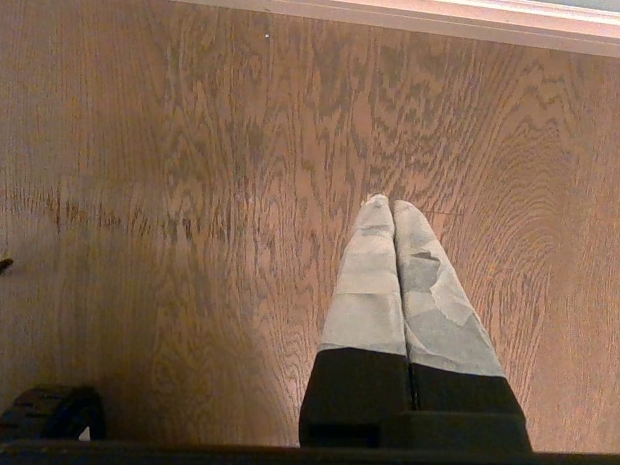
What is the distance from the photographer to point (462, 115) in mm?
524

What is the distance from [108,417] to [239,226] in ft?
1.096

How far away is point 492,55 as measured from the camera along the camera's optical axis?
511mm

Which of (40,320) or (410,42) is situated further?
(40,320)

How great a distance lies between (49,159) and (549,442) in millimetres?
804

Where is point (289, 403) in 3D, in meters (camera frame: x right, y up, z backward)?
(-0.028, -0.243, -0.589)

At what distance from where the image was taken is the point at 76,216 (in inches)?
22.44

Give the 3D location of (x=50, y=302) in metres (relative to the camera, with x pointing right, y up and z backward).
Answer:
(-0.348, -0.095, -0.588)

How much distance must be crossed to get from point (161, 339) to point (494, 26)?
0.600m

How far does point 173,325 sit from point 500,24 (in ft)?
1.902

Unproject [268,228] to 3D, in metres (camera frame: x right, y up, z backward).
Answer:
(-0.054, 0.004, -0.557)

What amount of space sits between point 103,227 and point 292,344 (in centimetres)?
29.5

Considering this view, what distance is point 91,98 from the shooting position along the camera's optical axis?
0.549 m

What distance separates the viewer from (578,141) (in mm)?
521

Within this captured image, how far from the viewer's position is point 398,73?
1.712 ft

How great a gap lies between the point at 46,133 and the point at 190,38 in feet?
0.725

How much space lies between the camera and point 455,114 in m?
0.524

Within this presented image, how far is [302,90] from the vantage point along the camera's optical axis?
53.2 cm

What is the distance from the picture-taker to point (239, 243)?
0.562 m

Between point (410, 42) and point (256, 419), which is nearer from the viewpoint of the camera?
point (410, 42)
